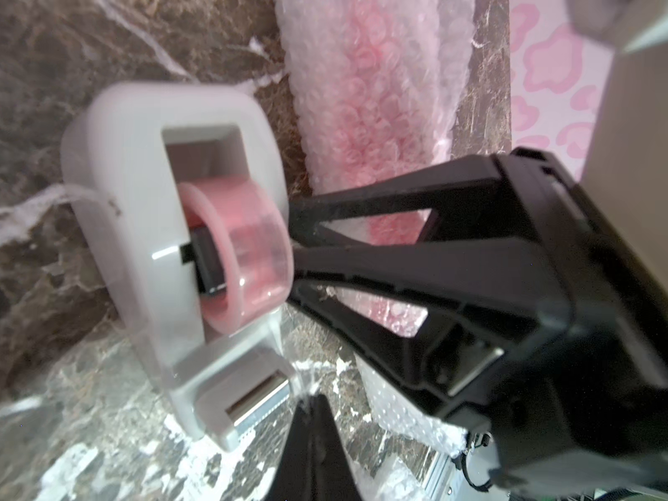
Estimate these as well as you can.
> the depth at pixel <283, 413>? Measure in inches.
6.7 inches
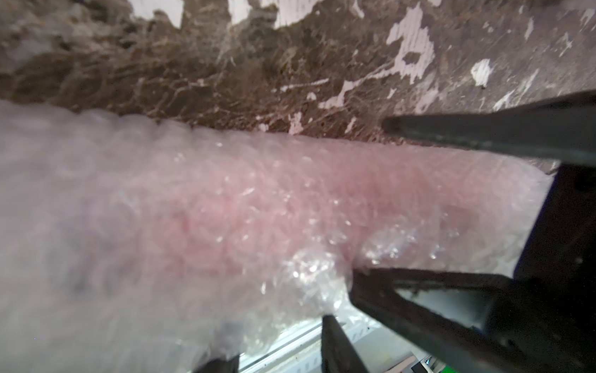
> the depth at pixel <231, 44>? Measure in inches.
3.2 inches
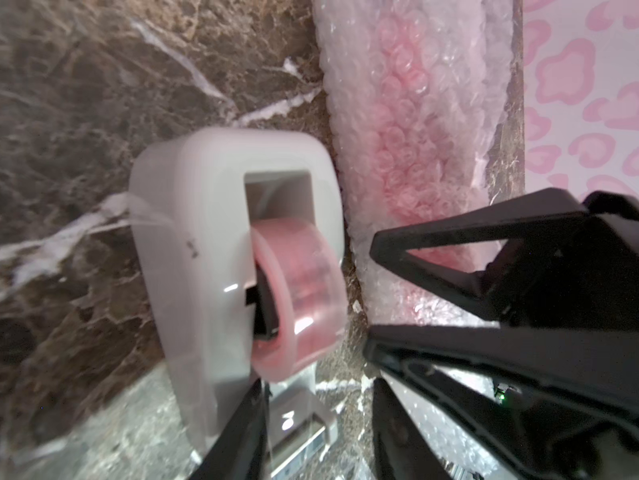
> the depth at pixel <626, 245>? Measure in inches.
3.4 inches
